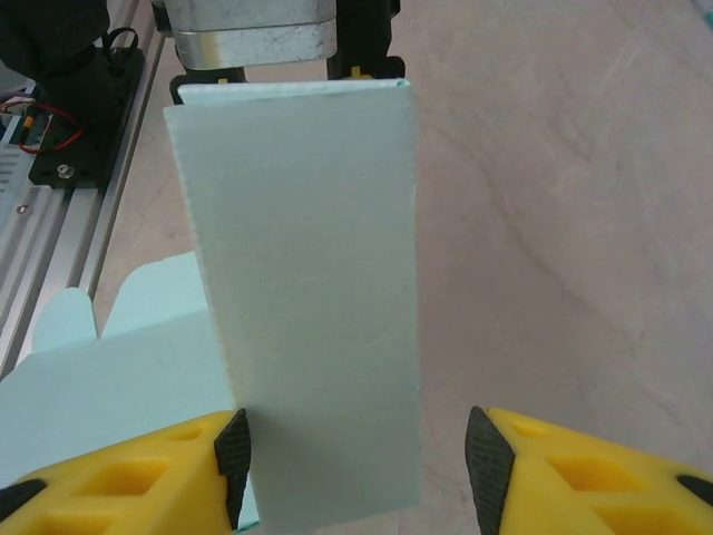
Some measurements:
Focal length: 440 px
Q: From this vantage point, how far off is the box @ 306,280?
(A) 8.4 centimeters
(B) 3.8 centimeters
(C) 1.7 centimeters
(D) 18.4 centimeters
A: (A) 8.4 centimeters
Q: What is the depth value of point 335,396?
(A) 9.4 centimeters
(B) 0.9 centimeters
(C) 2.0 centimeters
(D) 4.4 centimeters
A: (A) 9.4 centimeters
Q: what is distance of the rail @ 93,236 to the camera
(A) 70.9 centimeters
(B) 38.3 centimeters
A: (B) 38.3 centimeters
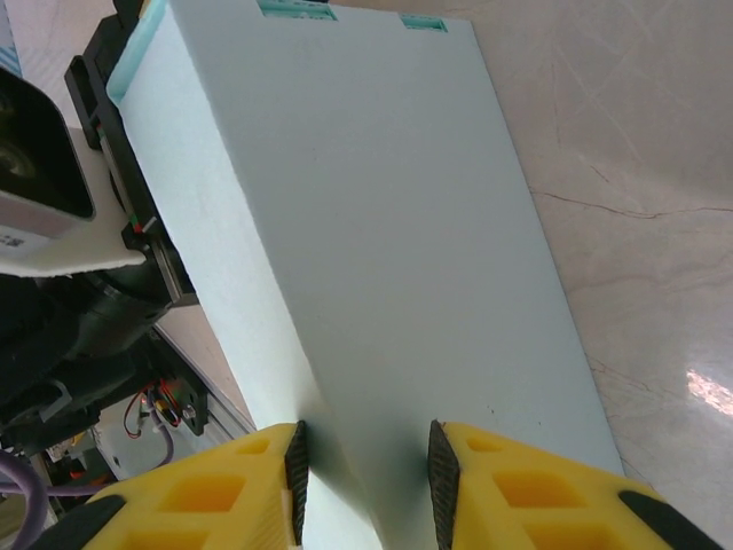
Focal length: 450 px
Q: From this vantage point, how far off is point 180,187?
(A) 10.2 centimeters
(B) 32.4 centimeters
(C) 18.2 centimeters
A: (A) 10.2 centimeters
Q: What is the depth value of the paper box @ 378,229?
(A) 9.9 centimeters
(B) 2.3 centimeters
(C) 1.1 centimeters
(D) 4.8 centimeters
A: (A) 9.9 centimeters
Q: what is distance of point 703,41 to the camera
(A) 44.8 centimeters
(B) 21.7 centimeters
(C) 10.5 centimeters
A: (C) 10.5 centimeters
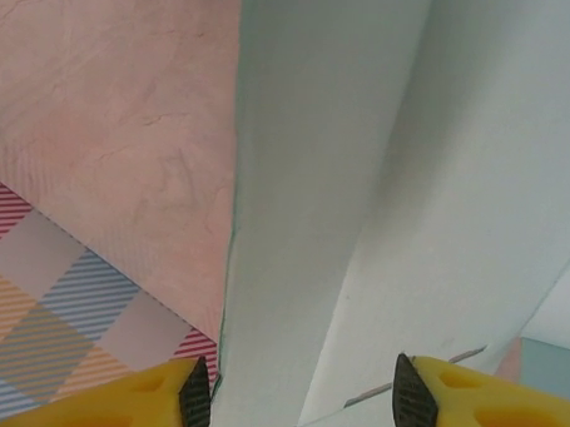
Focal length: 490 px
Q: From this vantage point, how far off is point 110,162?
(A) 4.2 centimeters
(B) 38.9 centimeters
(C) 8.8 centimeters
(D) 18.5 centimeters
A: (B) 38.9 centimeters
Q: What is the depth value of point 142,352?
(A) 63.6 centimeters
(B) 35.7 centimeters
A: (A) 63.6 centimeters
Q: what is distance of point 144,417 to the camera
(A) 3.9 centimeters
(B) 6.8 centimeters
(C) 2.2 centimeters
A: (B) 6.8 centimeters
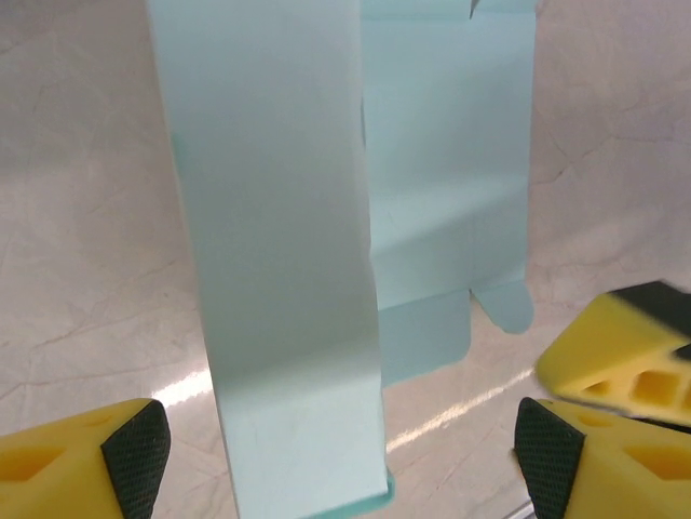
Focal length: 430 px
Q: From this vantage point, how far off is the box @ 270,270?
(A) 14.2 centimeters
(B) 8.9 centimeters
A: (B) 8.9 centimeters
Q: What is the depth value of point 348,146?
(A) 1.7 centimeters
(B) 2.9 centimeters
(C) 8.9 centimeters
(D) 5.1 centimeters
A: (C) 8.9 centimeters
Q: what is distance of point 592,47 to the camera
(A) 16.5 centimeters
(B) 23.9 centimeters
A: (B) 23.9 centimeters
